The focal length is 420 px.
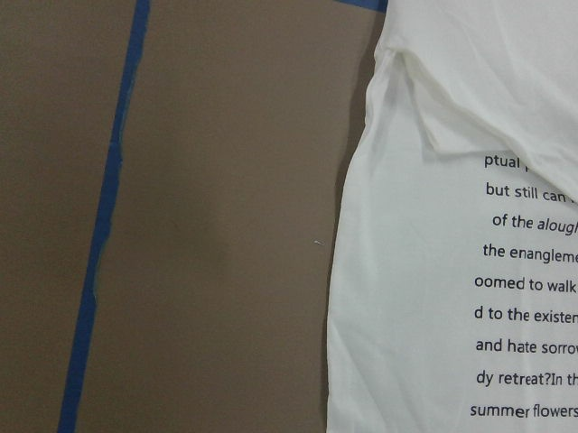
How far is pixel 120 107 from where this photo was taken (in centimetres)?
27.2

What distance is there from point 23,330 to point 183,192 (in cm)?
12.7

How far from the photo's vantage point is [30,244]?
25.8 cm

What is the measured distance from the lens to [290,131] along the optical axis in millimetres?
290

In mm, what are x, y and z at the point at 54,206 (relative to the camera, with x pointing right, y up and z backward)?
(-146, 8, -262)

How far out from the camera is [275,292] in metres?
0.278

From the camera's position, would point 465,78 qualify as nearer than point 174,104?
No

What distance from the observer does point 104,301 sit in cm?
26.1

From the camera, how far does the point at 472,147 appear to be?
309 mm

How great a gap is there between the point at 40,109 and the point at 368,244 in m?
0.230

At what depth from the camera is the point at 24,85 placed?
264 millimetres

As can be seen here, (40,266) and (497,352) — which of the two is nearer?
(40,266)

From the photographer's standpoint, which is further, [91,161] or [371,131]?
[371,131]

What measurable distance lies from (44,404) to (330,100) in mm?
266

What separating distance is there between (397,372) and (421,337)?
0.028m

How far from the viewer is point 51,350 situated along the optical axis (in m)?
0.255

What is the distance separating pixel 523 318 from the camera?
0.302 meters

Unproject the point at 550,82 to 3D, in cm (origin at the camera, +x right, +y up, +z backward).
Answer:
(20.3, 10.6, -32.5)

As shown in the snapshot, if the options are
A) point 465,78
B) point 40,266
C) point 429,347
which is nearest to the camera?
point 40,266

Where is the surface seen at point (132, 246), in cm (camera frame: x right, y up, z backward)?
(-10.0, -1.8, -26.7)

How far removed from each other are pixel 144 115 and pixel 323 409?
22.7 cm

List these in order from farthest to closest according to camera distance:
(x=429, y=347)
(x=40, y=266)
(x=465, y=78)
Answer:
(x=465, y=78) → (x=429, y=347) → (x=40, y=266)

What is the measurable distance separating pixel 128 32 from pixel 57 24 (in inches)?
1.74
